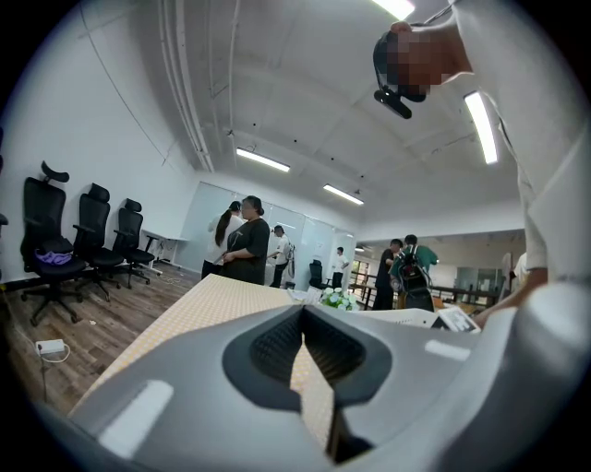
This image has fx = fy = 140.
### Is pixel (344, 123) less than 100cm away from where the picture was taken? (yes/no)
No.

### How far is pixel (337, 198) from where the picture was taken? (in cm) A rough figure will do. Number only.
462

### At what distance from the camera does pixel (246, 110) appear? (in cm) A rough figure will do. Number only.
225

### In this picture, how far from the camera is pixel (347, 151)? (in cm) A rough figure will do. Number only.
294

### Between pixel (347, 151) and pixel (344, 123), how far is it? (in cm) A rough figure will do. Number only.
77

### Measure the straight-line distance from pixel (180, 177) to pixel (246, 110). (in cm) A rough figure will do. Number only.
207

### Pixel (240, 149) to pixel (337, 198), how far? (in cm) A rough figure will do. Number only.
337

